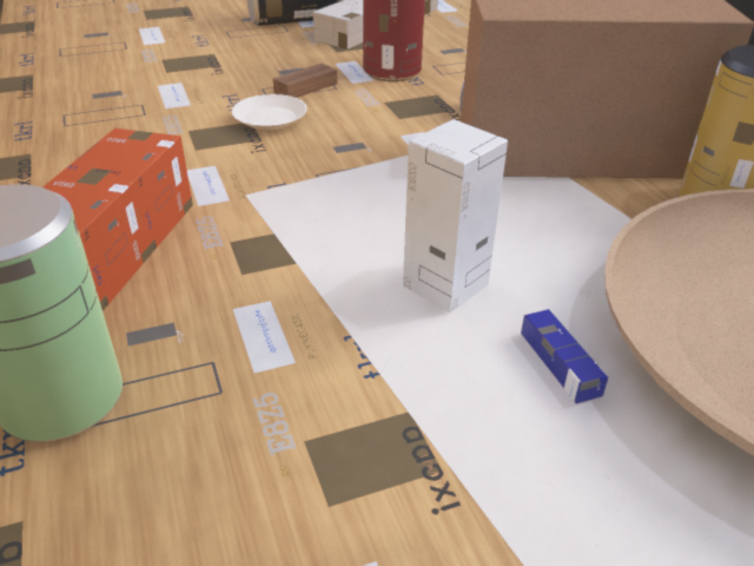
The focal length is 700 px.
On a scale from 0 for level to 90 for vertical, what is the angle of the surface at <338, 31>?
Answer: 90 degrees
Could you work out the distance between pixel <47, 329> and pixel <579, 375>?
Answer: 27.6cm
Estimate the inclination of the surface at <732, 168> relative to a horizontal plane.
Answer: 90 degrees
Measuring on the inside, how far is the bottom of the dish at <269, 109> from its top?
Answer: 0.9cm
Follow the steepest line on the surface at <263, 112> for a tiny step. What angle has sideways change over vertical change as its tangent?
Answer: 88 degrees
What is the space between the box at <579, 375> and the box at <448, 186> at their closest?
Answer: 4.4cm
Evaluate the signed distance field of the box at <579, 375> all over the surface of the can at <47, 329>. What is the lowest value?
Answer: 24.1cm
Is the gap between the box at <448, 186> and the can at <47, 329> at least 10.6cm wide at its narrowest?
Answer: yes
